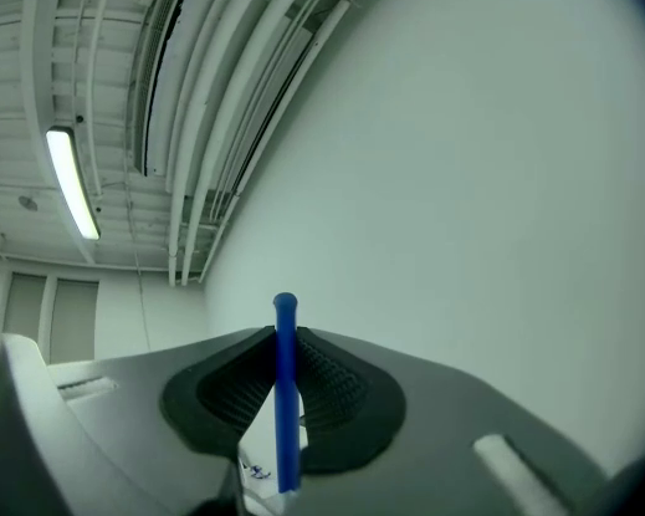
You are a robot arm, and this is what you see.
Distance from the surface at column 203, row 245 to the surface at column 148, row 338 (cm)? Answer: approx. 144.4 centimeters
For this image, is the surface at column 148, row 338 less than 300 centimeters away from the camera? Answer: yes
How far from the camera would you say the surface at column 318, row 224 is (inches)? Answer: approx. 29.3 inches
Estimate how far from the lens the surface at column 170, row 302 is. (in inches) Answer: approx. 81.8 inches
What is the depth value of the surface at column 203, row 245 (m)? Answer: approx. 2.076 meters
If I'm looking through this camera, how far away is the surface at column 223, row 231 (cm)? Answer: approx. 175.1 centimeters
